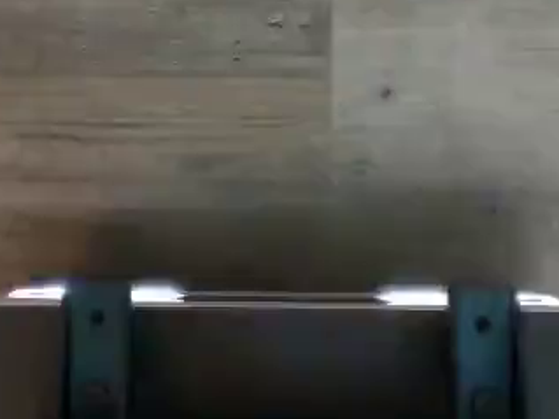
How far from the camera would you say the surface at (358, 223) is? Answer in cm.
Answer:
Somewhere near 100 cm.
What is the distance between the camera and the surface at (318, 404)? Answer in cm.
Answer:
Around 67 cm.
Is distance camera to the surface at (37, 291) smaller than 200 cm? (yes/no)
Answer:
yes
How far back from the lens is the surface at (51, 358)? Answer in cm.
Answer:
Roughly 66 cm.
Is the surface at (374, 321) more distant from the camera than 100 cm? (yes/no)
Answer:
no
